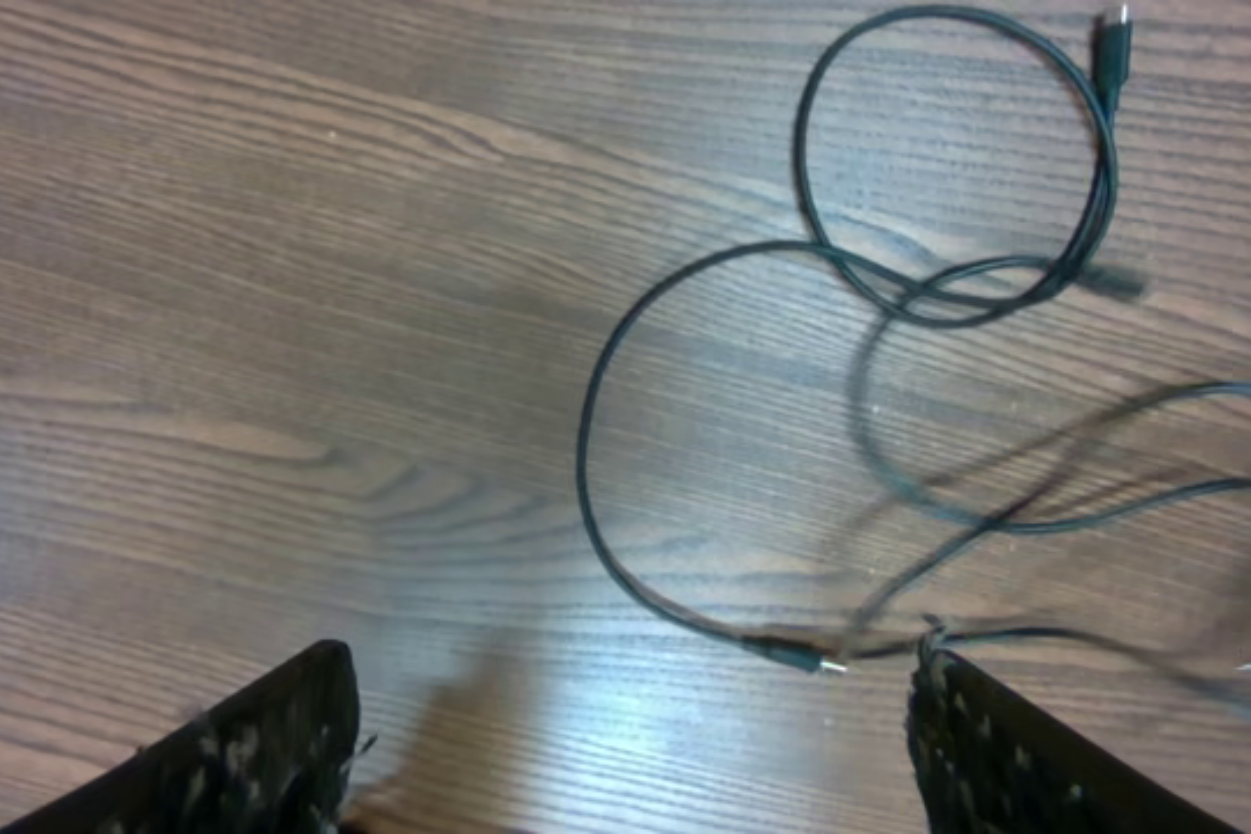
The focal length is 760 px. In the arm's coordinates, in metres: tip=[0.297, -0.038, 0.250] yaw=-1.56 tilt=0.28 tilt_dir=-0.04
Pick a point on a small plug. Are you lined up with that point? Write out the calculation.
Small plug: at (1120, 38)
Spot straight below the gripper: (630, 394)
Offset right in the picture ~ 0.207 m
Offset up in the picture ~ 0.157 m
Picture right, in the arm's axes = (cos(yaw), sin(yaw)) = (cos(-1.56), sin(-1.56)) = (0.011, -1.000)
Picture up, in the arm's axes = (-sin(yaw), cos(yaw)) = (1.000, 0.011)
Move = offset right * picture right + offset up * picture up = 0.207 * (0.011, -1.000) + 0.157 * (1.000, 0.011) = (0.159, -0.205) m
Target = tip + move = (0.297, -0.038) + (0.159, -0.205) = (0.456, -0.243) m
Distance to move = sqrt(0.159**2 + (-0.205)**2) = 0.259 m
Lined up (within 0.02 m)? 0.259 >= 0.02, so no
